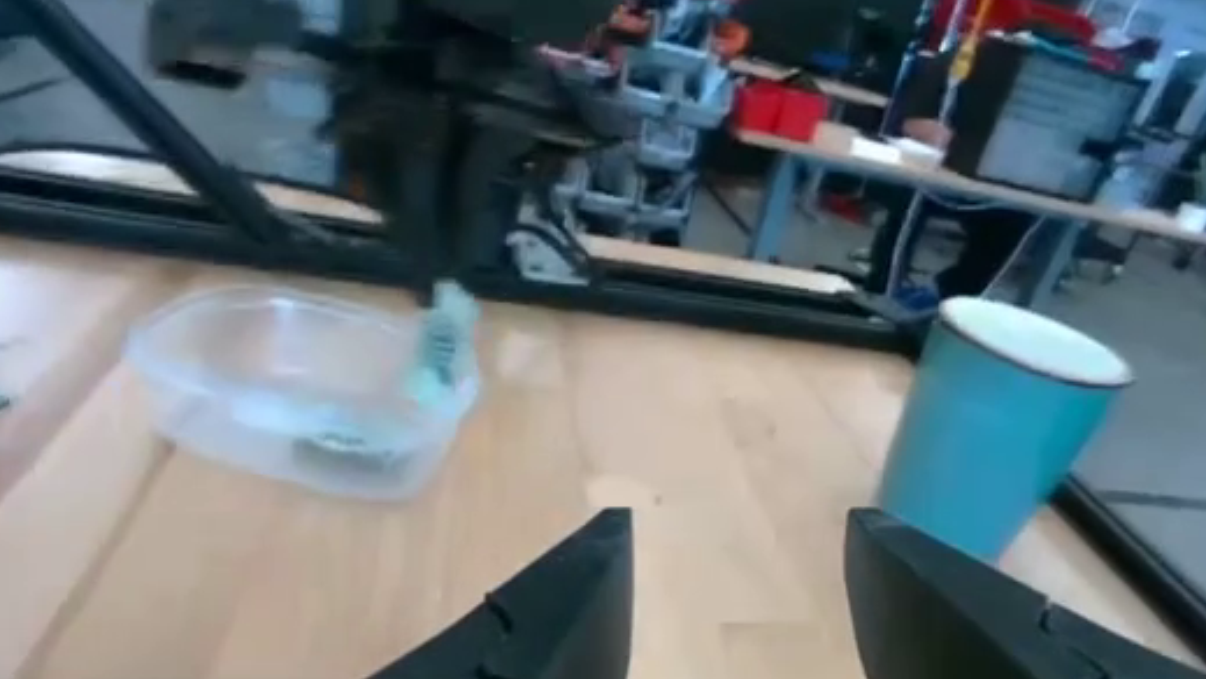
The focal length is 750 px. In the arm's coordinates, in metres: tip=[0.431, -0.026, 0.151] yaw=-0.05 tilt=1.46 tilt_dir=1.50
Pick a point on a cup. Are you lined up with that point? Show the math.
Cup: pixel (998, 429)
Spot straight below the gripper: below the image
Offset right in the image ≈ 0.168 m
Offset up in the image ≈ 0.226 m
Image right, in the arm's axes = (cos(yaw), sin(yaw)) = (cos(-0.05), sin(-0.05)) = (0.999, -0.050)
Image up, in the arm's axes = (-sin(yaw), cos(yaw)) = (0.050, 0.999)
Move = offset right * image right + offset up * image up = 0.168 * (0.999, -0.050) + 0.226 * (0.050, 0.999) = (0.179, 0.217) m
Target = tip + move = (0.431, -0.026) + (0.179, 0.217) = (0.610, 0.191) m
Distance to move = sqrt(0.179^2 + 0.217^2) = 0.281 m
Lined up (within 0.02 m)? 0.281 >= 0.02, so no
